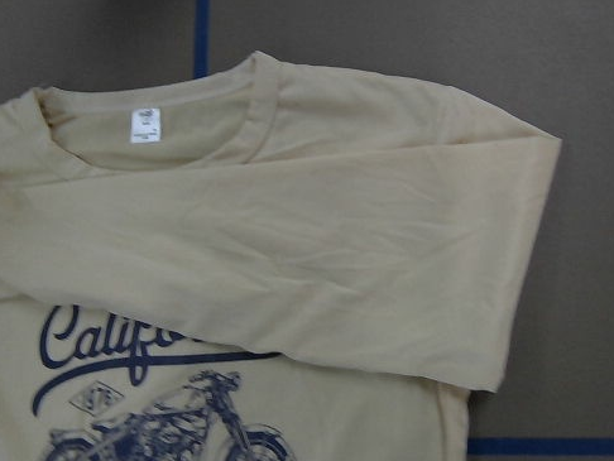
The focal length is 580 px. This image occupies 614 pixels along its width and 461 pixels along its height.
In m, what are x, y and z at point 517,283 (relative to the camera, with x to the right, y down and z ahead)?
(0.122, 0.031, 0.338)

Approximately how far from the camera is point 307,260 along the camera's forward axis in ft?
1.217

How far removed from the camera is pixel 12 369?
399 mm

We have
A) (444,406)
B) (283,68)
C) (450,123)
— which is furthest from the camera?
(283,68)

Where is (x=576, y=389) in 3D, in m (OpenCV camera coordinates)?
(0.156, 0.092, 0.338)

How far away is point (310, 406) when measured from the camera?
0.361 meters

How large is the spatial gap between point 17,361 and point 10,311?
0.114 ft

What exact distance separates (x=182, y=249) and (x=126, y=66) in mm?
144

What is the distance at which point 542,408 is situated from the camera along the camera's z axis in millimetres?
339

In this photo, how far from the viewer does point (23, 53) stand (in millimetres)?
441

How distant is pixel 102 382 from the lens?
387 millimetres

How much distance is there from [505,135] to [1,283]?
351mm

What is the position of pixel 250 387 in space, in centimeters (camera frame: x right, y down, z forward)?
(-3.5, 9.8, 37.0)

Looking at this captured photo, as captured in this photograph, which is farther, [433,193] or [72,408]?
[72,408]

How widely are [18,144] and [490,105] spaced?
330 mm

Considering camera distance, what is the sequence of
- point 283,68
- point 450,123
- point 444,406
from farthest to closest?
1. point 283,68
2. point 450,123
3. point 444,406

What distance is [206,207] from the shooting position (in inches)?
15.46

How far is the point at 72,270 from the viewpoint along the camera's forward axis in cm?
39.9

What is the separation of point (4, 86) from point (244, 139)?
19.5cm

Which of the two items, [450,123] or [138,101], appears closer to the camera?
[450,123]

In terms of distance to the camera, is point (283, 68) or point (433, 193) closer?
point (433, 193)

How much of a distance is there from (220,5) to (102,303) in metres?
0.224

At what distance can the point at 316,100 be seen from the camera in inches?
15.40
